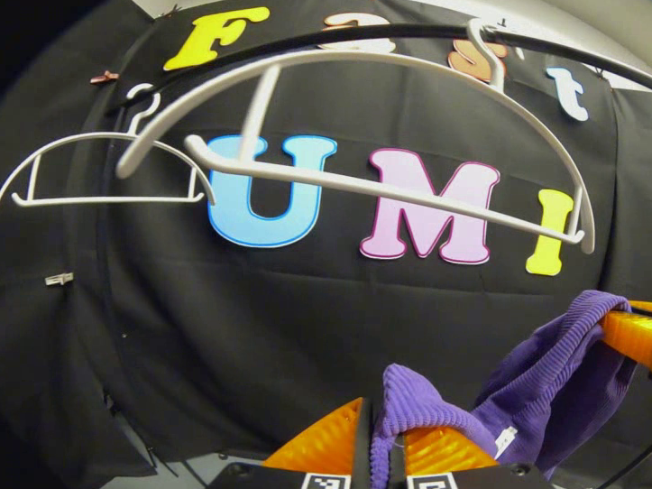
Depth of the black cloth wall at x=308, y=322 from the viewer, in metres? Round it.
About 0.66 m

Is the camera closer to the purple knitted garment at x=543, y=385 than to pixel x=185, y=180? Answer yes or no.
Yes

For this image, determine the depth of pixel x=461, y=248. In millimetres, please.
About 614 mm

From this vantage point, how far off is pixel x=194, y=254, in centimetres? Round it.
About 65 cm

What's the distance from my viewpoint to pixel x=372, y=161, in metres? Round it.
About 0.63 m

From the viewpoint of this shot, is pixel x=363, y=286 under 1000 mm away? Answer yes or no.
Yes

